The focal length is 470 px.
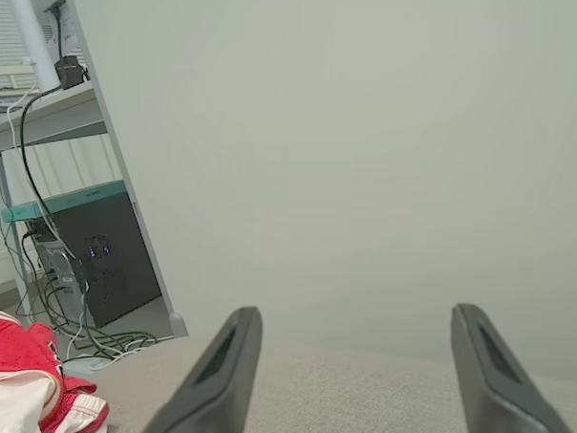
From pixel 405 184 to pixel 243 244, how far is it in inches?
14.64

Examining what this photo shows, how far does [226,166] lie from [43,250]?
105.1 cm

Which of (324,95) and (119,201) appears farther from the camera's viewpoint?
(119,201)

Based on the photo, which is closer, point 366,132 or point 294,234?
point 366,132

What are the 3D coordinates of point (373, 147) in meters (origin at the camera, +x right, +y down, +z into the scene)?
(0.127, -0.102, 0.701)

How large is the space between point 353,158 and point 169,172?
1.435ft

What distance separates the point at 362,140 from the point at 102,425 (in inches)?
19.70

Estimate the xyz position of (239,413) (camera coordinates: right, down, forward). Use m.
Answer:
(-0.009, 0.035, 0.083)

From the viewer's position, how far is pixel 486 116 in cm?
58.9

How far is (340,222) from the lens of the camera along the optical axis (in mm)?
774

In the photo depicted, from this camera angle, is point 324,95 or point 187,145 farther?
point 187,145

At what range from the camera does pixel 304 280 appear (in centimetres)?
85.7

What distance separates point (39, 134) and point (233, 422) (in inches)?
55.75

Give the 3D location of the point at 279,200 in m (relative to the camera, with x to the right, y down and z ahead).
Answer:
(-0.014, -0.028, 0.845)

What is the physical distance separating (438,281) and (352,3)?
0.406m

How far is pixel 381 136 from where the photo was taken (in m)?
0.690

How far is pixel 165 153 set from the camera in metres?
0.993

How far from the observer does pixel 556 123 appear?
53.9cm

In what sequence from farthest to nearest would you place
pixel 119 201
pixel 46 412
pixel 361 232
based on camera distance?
pixel 119 201 > pixel 361 232 > pixel 46 412

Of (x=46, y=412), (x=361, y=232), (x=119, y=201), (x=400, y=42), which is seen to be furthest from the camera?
(x=119, y=201)

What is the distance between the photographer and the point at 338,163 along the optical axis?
74.8cm

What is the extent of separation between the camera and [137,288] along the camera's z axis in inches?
82.42

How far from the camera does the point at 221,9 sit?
2.655ft
